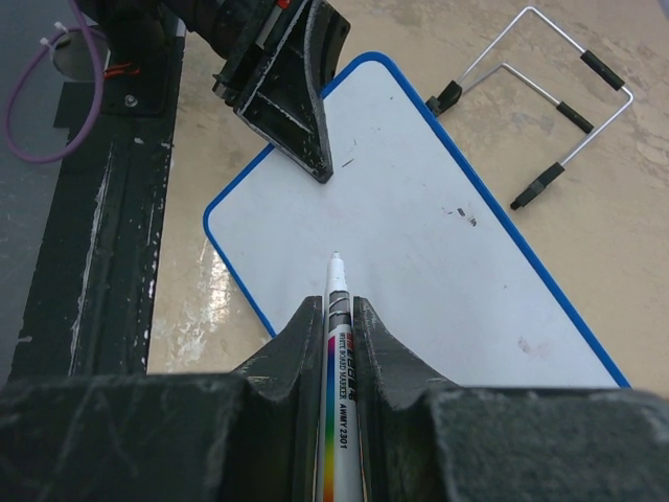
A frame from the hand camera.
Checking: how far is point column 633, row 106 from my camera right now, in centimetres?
54.1 cm
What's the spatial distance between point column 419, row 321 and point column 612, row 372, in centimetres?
12.6 cm
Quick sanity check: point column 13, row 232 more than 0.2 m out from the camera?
Yep
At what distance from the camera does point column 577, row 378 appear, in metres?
0.266 m
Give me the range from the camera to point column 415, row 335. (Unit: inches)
11.6 in
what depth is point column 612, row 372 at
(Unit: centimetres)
26.1 cm
